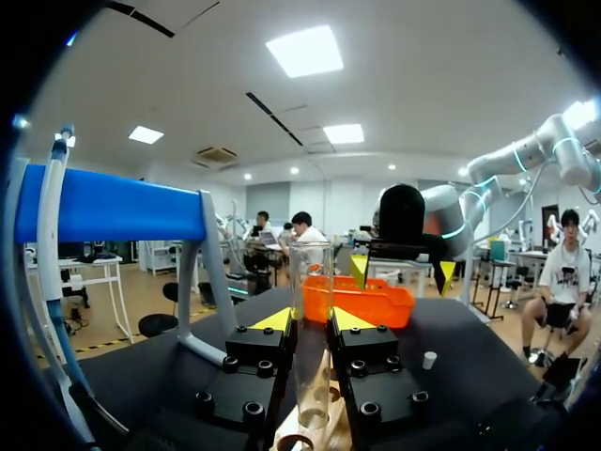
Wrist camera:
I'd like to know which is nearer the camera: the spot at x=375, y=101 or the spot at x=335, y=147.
In this photo, of the spot at x=375, y=101 and the spot at x=335, y=147, the one closer to the camera is the spot at x=375, y=101.

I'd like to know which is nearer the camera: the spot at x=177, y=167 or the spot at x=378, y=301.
In this photo, of the spot at x=177, y=167 and the spot at x=378, y=301, the one closer to the camera is the spot at x=378, y=301.

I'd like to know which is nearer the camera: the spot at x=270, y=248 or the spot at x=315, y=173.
In this photo, of the spot at x=270, y=248 and the spot at x=315, y=173, the one closer to the camera is the spot at x=270, y=248.

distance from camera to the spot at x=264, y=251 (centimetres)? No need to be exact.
The spot at x=264, y=251 lies at roughly 241 cm from the camera.

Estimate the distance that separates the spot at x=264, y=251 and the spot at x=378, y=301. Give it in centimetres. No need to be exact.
The actual distance between the spot at x=264, y=251 and the spot at x=378, y=301 is close to 213 cm.

